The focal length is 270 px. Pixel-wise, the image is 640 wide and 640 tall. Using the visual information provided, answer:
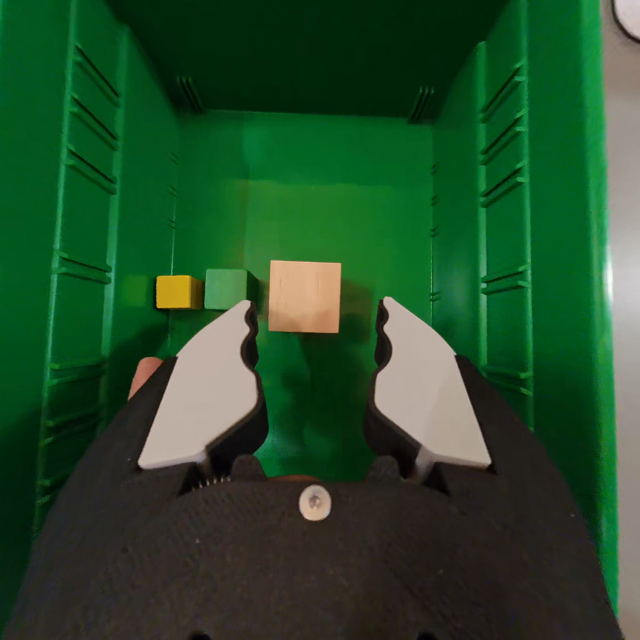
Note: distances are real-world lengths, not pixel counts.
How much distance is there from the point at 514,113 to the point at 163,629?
7.85 inches

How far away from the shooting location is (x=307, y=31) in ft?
0.474

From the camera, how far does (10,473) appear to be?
0.319 feet

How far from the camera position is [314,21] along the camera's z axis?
0.461 feet

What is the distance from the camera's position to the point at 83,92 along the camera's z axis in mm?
122

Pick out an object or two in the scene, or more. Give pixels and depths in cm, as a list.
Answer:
- green bin [502,242]: 13.1 cm
- green cube [227,289]: 16.1 cm
- small yellow cube [175,291]: 16.6 cm
- larger pale wooden cube [304,296]: 14.7 cm

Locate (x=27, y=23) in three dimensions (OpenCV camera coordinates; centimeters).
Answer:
(-10.8, -11.0, 10.0)

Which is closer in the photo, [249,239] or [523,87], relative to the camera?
[523,87]

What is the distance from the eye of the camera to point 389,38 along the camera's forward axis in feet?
0.481

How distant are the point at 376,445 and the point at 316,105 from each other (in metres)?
0.218

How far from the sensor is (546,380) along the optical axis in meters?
0.108

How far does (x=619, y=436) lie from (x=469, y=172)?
21.5 cm

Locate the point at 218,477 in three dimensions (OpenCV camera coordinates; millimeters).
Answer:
(-25, 40, 67)

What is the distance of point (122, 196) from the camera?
142 millimetres

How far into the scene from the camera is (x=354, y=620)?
38 mm

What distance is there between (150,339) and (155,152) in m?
0.117

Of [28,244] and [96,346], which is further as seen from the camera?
[96,346]

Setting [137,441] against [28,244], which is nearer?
[137,441]
